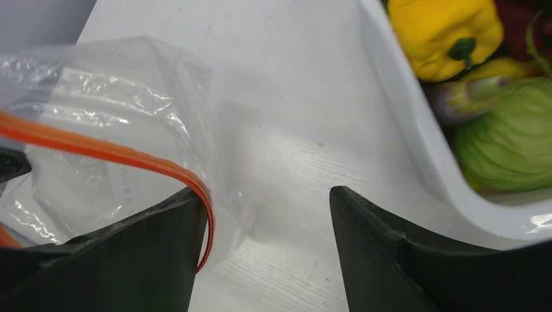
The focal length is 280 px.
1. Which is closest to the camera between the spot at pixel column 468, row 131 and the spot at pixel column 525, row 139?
the spot at pixel column 525, row 139
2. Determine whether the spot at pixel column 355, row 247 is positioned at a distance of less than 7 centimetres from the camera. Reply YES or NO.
NO
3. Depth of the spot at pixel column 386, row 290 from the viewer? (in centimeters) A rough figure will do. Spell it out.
eight centimetres
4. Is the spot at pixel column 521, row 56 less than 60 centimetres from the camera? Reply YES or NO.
YES
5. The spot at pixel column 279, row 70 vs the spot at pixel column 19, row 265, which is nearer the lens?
the spot at pixel column 19, row 265
